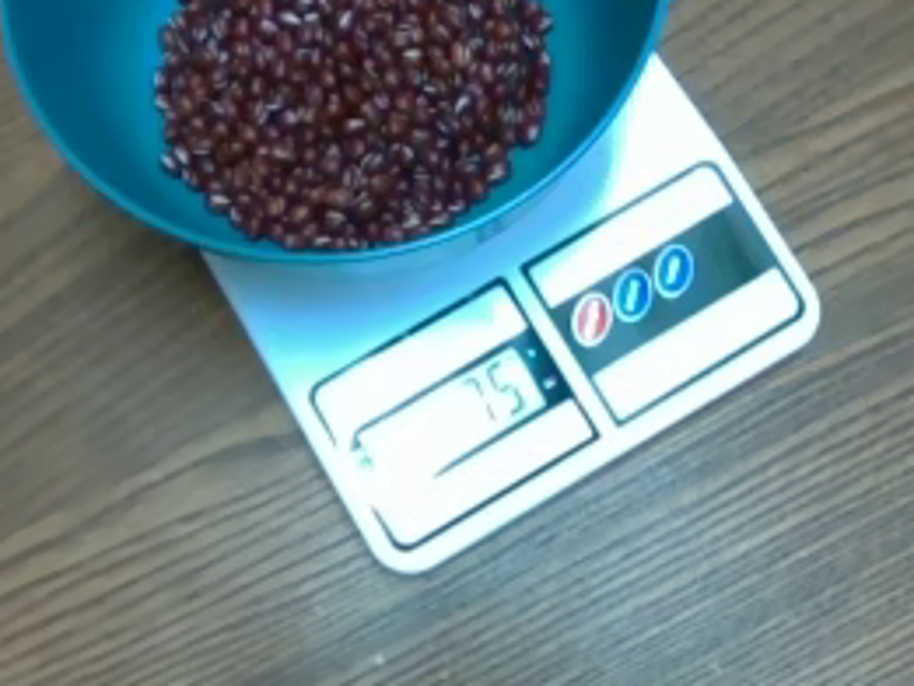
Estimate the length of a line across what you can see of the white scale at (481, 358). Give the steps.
True size ~ 15.1 cm
Edge pixels: (299, 425), (737, 175)
Size in the image = sqrt((737 - 299)**2 + (425 - 175)**2) = 504 px
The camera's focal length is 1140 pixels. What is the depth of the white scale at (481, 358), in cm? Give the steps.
Distance from the camera = focal length * true size / size in the image = 1140 * 15.1 / 504 = 34.2 cm
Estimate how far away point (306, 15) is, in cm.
32.8
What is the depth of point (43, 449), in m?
0.357
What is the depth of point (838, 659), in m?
0.328
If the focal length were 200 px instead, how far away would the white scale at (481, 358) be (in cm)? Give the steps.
Distance from the camera = focal length * true size / size in the image = 200 * 15.1 / 504 = 6.0 cm
